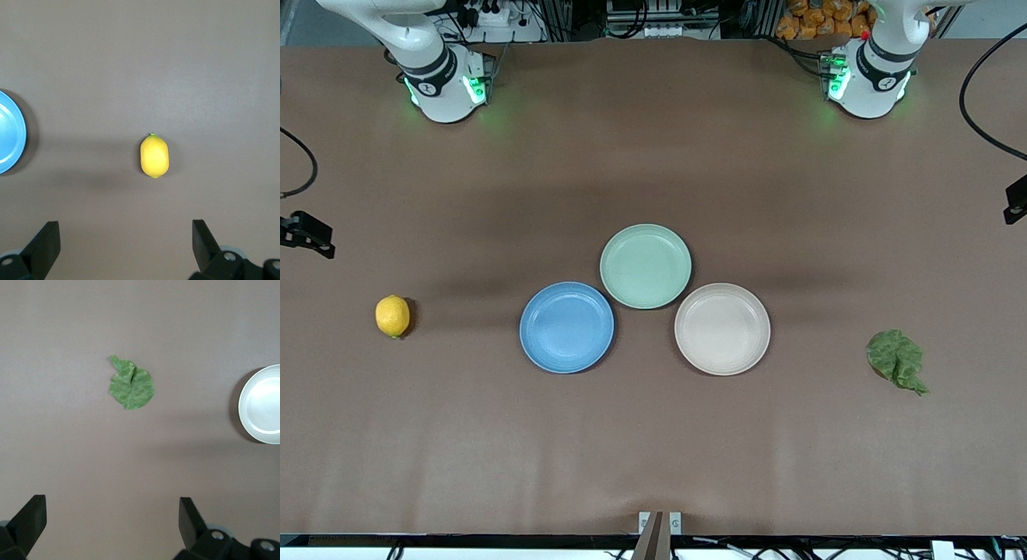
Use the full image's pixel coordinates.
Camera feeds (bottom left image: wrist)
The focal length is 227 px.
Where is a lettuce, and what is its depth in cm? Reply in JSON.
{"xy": [132, 386], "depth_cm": 57.6}
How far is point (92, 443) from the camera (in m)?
0.600
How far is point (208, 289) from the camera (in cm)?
54.9
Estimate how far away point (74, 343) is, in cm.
56.9
